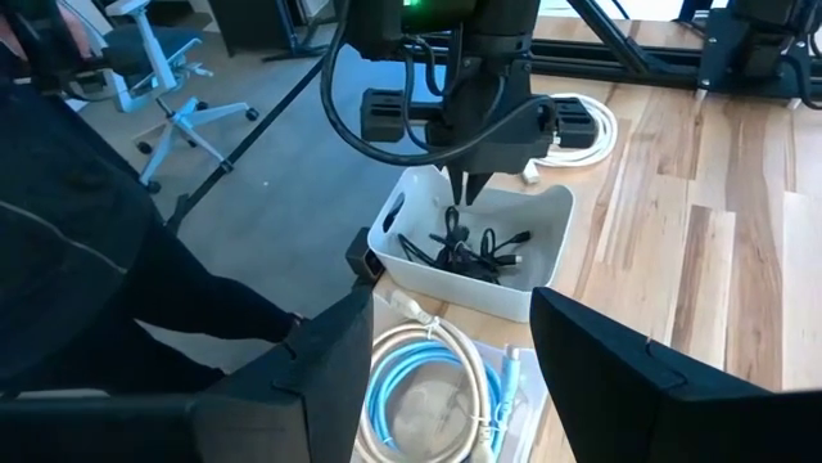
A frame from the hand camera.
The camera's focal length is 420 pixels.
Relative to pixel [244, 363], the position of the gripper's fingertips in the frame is higher.
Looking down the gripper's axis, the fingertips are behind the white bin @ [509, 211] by 38.8 centimetres.
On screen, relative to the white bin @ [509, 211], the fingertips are lower.
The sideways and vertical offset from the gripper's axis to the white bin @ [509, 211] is 9.8 centimetres to the right and 9.9 centimetres down.
